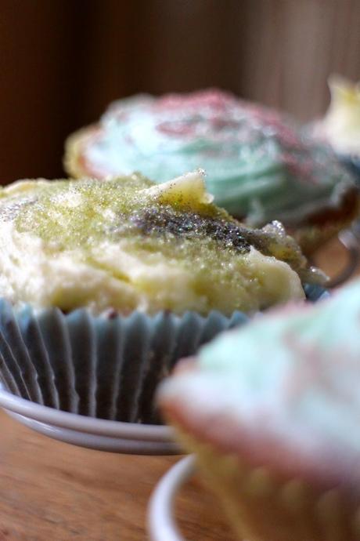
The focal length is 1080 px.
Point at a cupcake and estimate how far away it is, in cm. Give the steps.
Pixel: (229, 158)
Edges: (77, 132), (356, 196)
Apparent span = √((356 - 77)² + (196 - 132)²) = 286 px
Actual span ≈ 7.8 cm
Distance = focal length × actual span / apparent span = 1080 × 7.8 / 286 = 29.5 cm
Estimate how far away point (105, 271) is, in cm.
18.0
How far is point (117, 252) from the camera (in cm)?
18.1
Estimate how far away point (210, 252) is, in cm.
18.5
